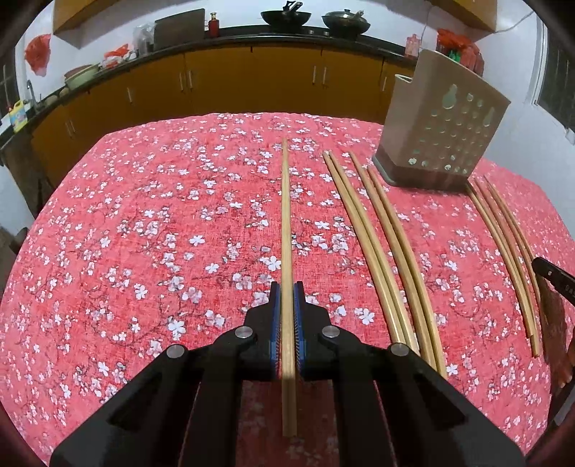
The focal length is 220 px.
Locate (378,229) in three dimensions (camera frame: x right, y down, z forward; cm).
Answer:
(7.3, -0.3, 16.7)

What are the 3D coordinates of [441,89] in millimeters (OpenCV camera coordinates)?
(126, -118, 119)

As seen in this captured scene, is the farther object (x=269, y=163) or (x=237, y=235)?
(x=269, y=163)

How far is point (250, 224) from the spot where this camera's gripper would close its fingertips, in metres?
0.058

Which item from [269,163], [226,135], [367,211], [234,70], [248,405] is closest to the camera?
[248,405]

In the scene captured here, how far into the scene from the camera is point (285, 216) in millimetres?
162

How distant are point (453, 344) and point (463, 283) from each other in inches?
2.18

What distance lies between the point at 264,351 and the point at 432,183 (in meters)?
0.240

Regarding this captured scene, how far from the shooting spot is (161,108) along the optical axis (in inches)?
41.07

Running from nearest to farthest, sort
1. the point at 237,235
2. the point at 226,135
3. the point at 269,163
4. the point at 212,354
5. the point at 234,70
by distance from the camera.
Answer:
the point at 212,354
the point at 237,235
the point at 269,163
the point at 226,135
the point at 234,70

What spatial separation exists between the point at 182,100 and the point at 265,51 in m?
0.560

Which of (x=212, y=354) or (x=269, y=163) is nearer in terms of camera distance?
(x=212, y=354)

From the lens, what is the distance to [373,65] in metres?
0.938

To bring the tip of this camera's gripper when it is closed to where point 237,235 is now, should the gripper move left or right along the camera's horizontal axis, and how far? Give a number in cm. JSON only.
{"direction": "left", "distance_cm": 3.5}

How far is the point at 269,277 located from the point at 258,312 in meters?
0.047

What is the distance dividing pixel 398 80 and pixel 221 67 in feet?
3.861

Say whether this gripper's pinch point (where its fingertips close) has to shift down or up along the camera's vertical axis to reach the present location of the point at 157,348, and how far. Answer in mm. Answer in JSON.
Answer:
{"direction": "down", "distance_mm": 32}

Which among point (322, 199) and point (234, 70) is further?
point (234, 70)

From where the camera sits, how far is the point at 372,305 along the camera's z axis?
12.6cm

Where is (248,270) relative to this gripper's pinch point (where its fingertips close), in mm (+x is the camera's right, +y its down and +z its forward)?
(-24, -11, 7)

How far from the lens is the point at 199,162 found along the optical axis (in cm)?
21.2

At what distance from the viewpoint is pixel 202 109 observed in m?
1.108

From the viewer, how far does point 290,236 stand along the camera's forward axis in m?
0.155

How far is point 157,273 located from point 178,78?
51.81 inches

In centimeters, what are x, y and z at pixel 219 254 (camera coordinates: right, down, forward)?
(-4.5, 1.4, 14.3)

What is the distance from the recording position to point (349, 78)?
1.013 m

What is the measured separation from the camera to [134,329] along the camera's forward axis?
0.104m
